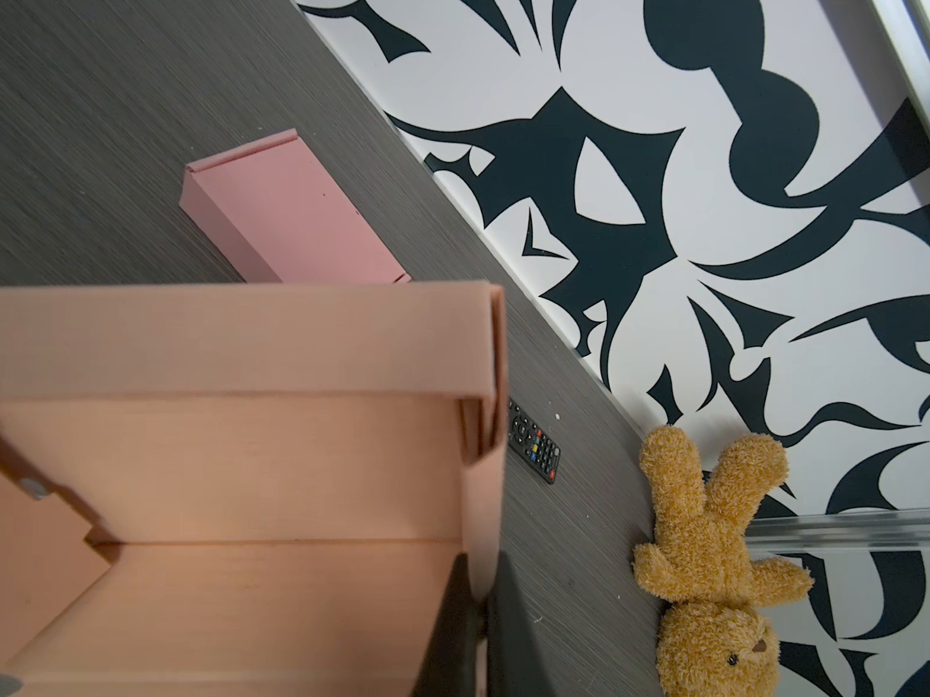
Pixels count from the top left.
- Is the claim 'the pink box at (264, 199) is not on the right side of the photo' correct?
= yes
- If the robot's leftward approach in the camera view was meant to end in line with the black remote at (528, 438), which error did it make, overshot or stopped short?
= overshot
- From the middle of the image, which direction, left or right, should a sideways sweep go so that it reaches the border having never met the half-formed peach corrugated-cardboard box at (212, 498)?
= right
